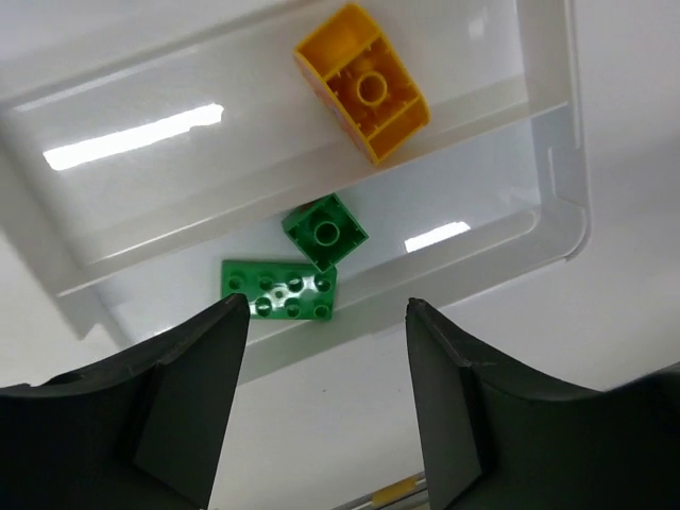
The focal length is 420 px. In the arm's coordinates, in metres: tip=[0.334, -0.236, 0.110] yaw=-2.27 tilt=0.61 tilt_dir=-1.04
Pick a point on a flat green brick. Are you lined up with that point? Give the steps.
Flat green brick: pixel (279, 291)
Where the gripper would land if lowered vertically: (298, 249)
Offset right in the picture ~ -0.009 m
Offset up in the picture ~ -0.028 m
Picture right, in the arm's axes = (cos(yaw), sin(yaw)) = (cos(-2.27), sin(-2.27)) = (-0.644, -0.765)
Picture up, in the arm's axes = (-sin(yaw), cos(yaw)) = (0.765, -0.644)
Move = offset right * picture right + offset up * picture up = -0.009 * (-0.644, -0.765) + (-0.028) * (0.765, -0.644) = (-0.016, 0.025) m
Target = tip + move = (0.334, -0.236) + (-0.016, 0.025) = (0.318, -0.211) m
Length of the move = sqrt((-0.016)**2 + 0.025**2) = 0.030 m
Lined up (within 0.02 m)? 0.030 >= 0.02, so no
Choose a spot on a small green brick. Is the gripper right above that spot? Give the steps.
Small green brick: pixel (325, 230)
Where the gripper would land if lowered vertically: (298, 249)
Offset right in the picture ~ 0.015 m
Offset up in the picture ~ 0.009 m
Picture right, in the arm's axes = (cos(yaw), sin(yaw)) = (cos(-2.27), sin(-2.27)) = (-0.644, -0.765)
Picture up, in the arm's axes = (-sin(yaw), cos(yaw)) = (0.765, -0.644)
Move = offset right * picture right + offset up * picture up = 0.015 * (-0.644, -0.765) + 0.009 * (0.765, -0.644) = (-0.003, -0.017) m
Target = tip + move = (0.334, -0.236) + (-0.003, -0.017) = (0.331, -0.253) m
Length of the move = sqrt((-0.003)**2 + (-0.017)**2) = 0.017 m
Lined up (within 0.02 m)? 0.017 < 0.02, so yes
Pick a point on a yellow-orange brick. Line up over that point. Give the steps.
Yellow-orange brick: pixel (361, 80)
Where the gripper would land if lowered vertically: (298, 249)
Offset right in the picture ~ 0.025 m
Offset up in the picture ~ 0.079 m
Picture right, in the arm's axes = (cos(yaw), sin(yaw)) = (cos(-2.27), sin(-2.27)) = (-0.644, -0.765)
Picture up, in the arm's axes = (-sin(yaw), cos(yaw)) = (0.765, -0.644)
Move = offset right * picture right + offset up * picture up = 0.025 * (-0.644, -0.765) + 0.079 * (0.765, -0.644) = (0.044, -0.070) m
Target = tip + move = (0.334, -0.236) + (0.044, -0.070) = (0.378, -0.306) m
Length of the move = sqrt(0.044**2 + (-0.070)**2) = 0.083 m
Already lined up (within 0.02 m)? 0.083 >= 0.02, so no
